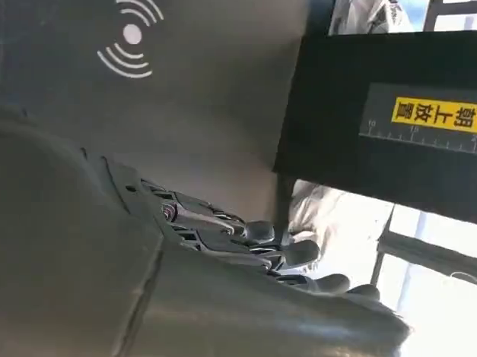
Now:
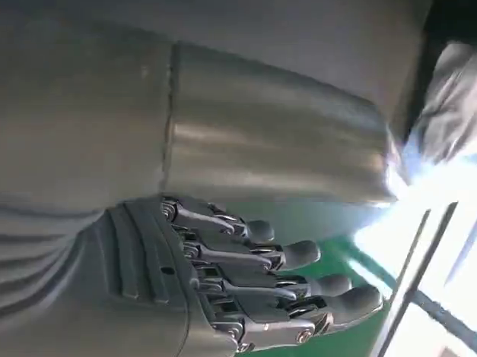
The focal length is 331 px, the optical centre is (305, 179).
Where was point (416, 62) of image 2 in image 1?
[274, 193]
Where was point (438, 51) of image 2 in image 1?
[292, 182]
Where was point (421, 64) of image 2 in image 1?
[279, 193]
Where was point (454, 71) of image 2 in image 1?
[304, 199]
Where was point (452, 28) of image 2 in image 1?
[293, 168]
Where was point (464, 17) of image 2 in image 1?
[299, 160]
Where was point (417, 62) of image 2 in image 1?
[275, 193]
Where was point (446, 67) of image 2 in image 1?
[298, 196]
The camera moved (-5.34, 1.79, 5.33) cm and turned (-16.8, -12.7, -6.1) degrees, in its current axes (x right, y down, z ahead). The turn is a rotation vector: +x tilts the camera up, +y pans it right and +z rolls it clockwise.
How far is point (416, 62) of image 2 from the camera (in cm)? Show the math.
In image 1: (274, 193)
Lens distortion: small
Corrected for the turn = (274, 193) rotated by (16.8, 12.7, 6.1) degrees = (352, 94)
Disparity in x = 352 - 416 = -64 px
Pixels from centre = 352 - 305 = 47 px
Depth = (focal length * move right - pixels from centre * move ahead) / disparity = (331 * (-5.34) - 47 * 5.33) / (-64) = (-1767.54 - 250.51) / (-64) = -2018.05 / (-64) = 31.5 cm
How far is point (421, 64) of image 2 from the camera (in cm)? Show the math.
In image 1: (279, 193)
Lens distortion: small
Corrected for the turn = (279, 193) rotated by (16.8, 12.7, 6.1) degrees = (357, 95)
Disparity in x = 357 - 421 = -64 px
Pixels from centre = 357 - 305 = 52 px
Depth = (focal length * move right - pixels from centre * move ahead) / disparity = (331 * (-5.34) - 52 * 5.33) / (-64) = (-1767.54 - 277.16) / (-64) = -2044.7 / (-64) = 31.9 cm
